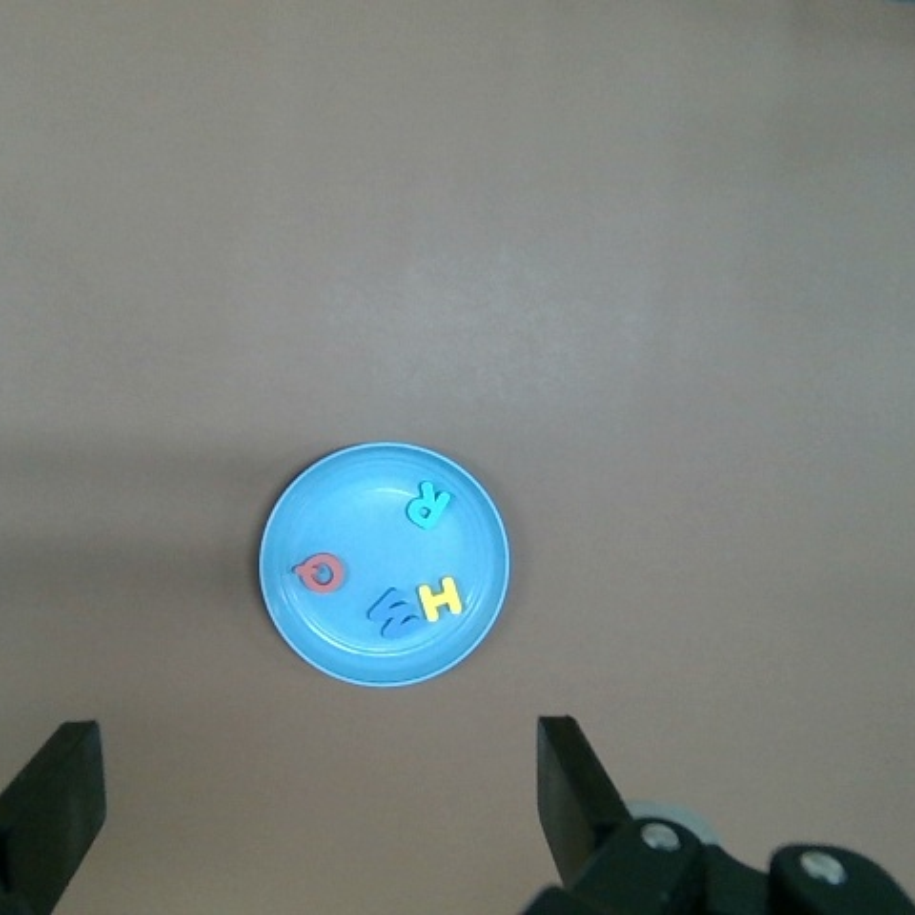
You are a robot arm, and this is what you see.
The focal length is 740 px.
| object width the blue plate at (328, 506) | 19.8cm |
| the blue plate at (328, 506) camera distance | 59.6cm |
